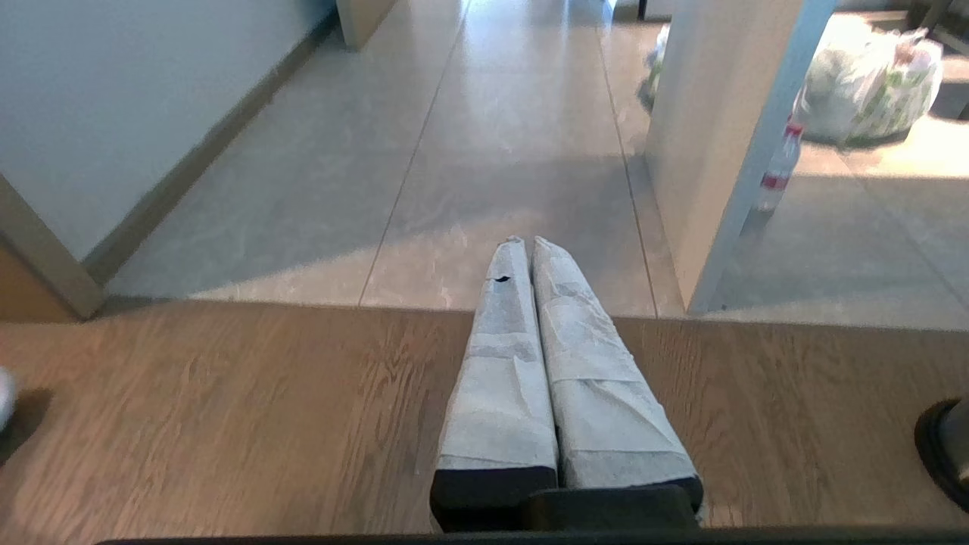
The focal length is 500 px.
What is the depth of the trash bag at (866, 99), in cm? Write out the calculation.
Actual size ≈ 28.9 cm
Edges: (859, 141), (879, 32)
Size in the image = √((879 − 859)² + (141 − 32)²) = 111 px
Distance = focal length × actual size ÷ size in the image = 500 × 28.9 ÷ 111 = 130.2 cm
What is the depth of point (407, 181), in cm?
136.3
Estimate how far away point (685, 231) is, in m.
1.007
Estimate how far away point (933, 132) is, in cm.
146.4
